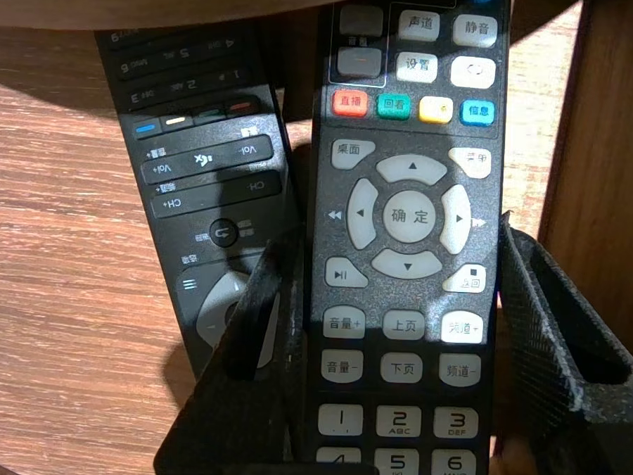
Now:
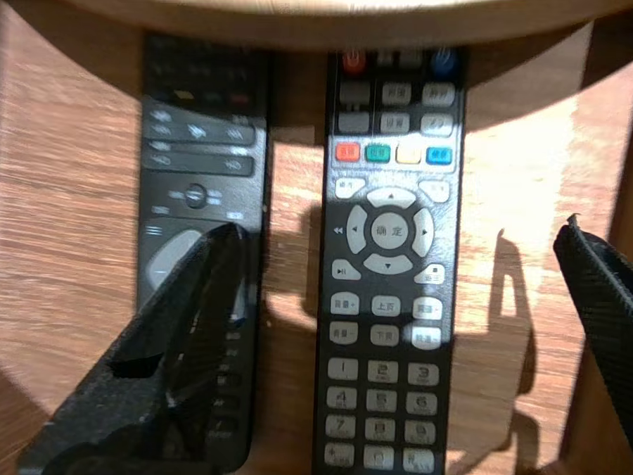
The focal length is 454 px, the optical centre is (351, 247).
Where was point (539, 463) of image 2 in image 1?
hidden
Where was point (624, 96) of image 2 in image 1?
[557, 57]
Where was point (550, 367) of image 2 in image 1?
hidden
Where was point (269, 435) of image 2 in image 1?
hidden
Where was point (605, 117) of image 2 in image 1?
[536, 83]
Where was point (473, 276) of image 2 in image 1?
hidden
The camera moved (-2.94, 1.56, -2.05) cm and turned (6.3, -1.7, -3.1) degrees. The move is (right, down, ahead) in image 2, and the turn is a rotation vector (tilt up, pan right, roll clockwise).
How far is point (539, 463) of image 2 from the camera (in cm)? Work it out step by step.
Same point in image 1: hidden, so can't triangulate
Depth ≈ 17.6 cm
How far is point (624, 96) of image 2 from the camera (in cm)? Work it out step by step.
Same point in image 1: (557, 57)
Lens distortion: small
Corrected for the turn = (557, 57) rotated by (-6.3, 1.7, 3.1) degrees = (574, 122)
Shift in x = 574 − 624 = -50 px
Pixels from centre = 574 − 351 = 223 px
Depth = (focal length × move right − pixels from centre × move ahead) ÷ shift = (454 × (-2.94) − 223 × (-2.05)) ÷ (-50) = (-1334.76 − (-457.15)) ÷ (-50) = -877.61 ÷ (-50) = 17.6 cm
